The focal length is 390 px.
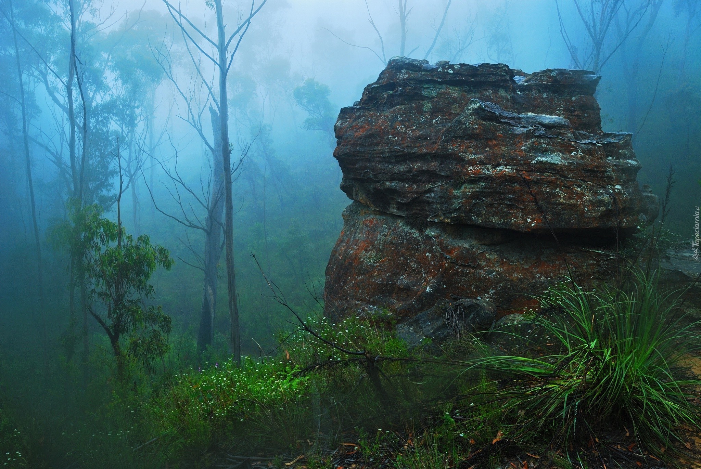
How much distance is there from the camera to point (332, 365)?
9.78 ft

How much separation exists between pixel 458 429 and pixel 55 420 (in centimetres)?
422

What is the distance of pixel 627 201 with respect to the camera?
188 inches

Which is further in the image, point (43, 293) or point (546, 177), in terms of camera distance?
point (43, 293)

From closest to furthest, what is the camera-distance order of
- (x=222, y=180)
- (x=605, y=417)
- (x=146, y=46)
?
1. (x=605, y=417)
2. (x=222, y=180)
3. (x=146, y=46)

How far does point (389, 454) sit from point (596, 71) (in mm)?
17312

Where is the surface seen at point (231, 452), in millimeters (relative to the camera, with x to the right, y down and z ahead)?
(-877, 1609, 2898)

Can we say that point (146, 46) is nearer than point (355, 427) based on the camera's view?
No

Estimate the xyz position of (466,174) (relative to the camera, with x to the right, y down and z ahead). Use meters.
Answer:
(1.48, -0.76, 5.03)

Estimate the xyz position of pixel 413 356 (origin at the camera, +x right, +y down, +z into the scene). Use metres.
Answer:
(0.53, 1.03, 3.30)

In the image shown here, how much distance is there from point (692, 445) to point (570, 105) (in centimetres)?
565

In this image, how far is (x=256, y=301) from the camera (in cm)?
1870

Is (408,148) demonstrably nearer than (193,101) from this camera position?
Yes

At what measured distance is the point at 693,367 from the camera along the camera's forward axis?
3127mm

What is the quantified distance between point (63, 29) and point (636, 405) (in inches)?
1143

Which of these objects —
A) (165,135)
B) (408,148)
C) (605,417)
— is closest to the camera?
(605,417)

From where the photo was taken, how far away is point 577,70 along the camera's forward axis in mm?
6164

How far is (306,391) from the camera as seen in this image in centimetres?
327

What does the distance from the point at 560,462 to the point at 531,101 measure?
19.3 feet

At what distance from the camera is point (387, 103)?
20.6ft

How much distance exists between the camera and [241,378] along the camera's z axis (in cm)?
372

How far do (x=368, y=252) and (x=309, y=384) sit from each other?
2.67m

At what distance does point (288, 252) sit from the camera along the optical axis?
67.2 ft
